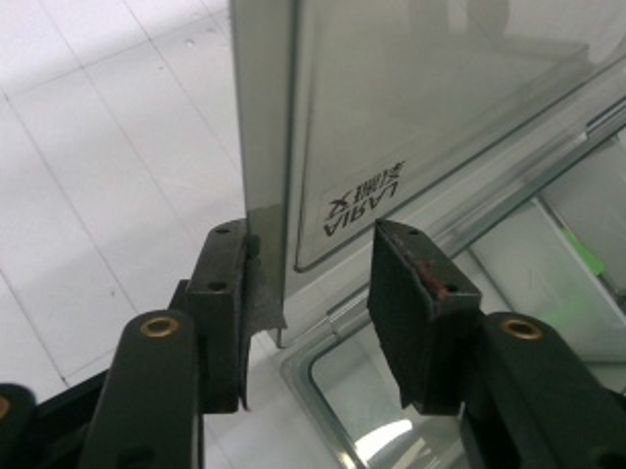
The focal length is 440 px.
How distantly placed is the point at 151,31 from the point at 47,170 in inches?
2.91

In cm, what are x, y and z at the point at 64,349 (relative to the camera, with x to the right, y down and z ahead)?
(-8.2, 3.8, 13.8)

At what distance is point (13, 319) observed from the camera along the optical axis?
13.6 centimetres

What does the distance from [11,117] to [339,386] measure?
0.156 m

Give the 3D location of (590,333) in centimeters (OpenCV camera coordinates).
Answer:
(9.5, 3.4, 16.1)

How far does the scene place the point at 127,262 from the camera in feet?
0.497

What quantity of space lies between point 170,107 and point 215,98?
0.019m

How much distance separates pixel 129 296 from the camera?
0.486ft

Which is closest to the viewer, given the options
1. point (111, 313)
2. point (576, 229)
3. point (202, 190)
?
point (111, 313)

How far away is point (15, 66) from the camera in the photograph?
160 millimetres

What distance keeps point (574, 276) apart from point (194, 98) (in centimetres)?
15.4

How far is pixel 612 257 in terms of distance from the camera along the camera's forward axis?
198 mm

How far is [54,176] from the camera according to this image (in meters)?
0.152

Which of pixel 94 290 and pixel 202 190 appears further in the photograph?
pixel 202 190

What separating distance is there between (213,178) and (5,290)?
0.082 m

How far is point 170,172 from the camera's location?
0.165 m

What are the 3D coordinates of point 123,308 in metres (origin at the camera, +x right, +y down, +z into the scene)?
(-0.065, 0.026, 0.147)

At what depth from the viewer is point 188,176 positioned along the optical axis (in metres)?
0.167

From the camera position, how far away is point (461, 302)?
0.074 m

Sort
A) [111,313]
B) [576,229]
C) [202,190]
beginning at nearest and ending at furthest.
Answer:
[111,313] → [202,190] → [576,229]

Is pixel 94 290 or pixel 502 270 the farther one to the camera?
pixel 502 270

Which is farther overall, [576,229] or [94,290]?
[576,229]

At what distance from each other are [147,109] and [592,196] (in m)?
0.182
